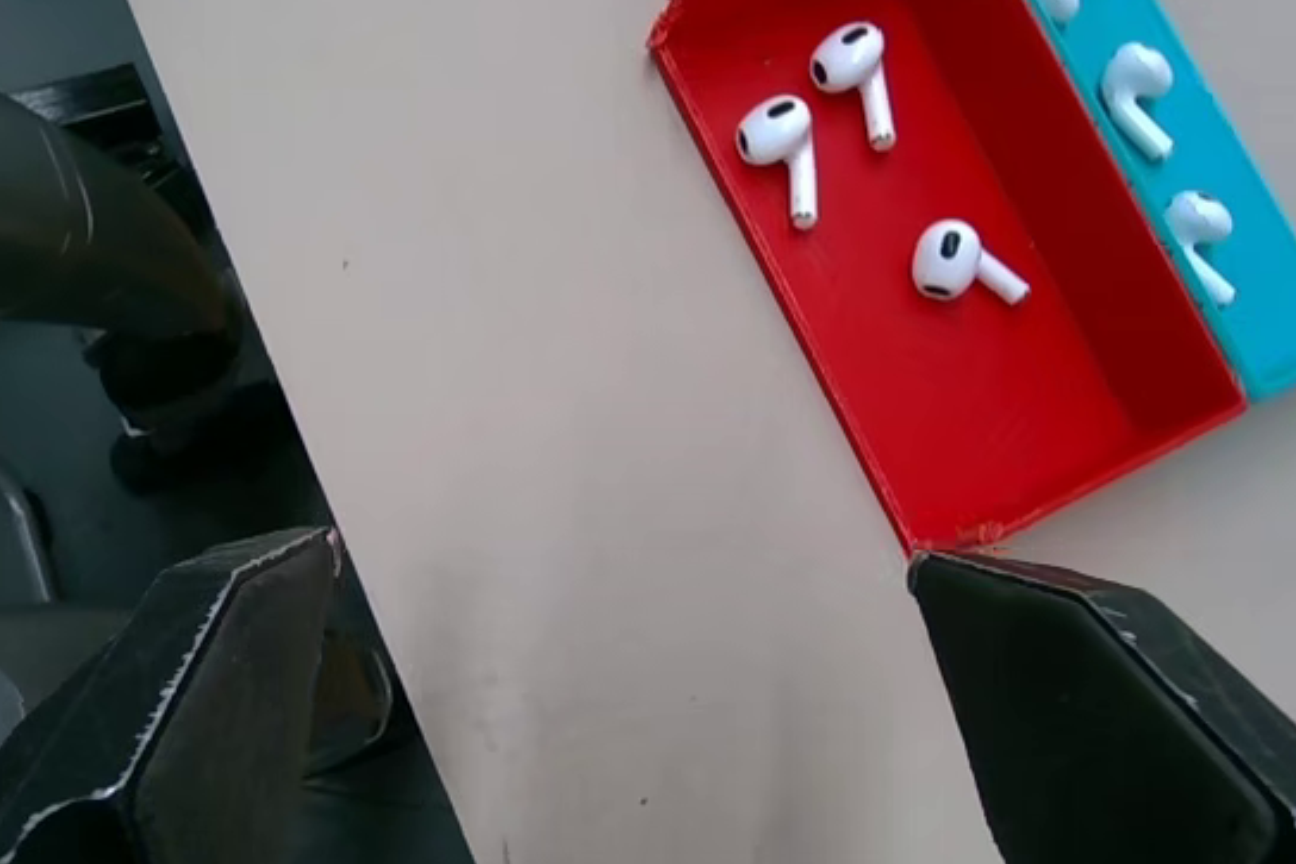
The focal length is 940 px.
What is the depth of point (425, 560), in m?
0.204
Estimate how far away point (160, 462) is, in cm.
89.9
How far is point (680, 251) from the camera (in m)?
0.228
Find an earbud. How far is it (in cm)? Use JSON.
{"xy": [1137, 72], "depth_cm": 24.6}
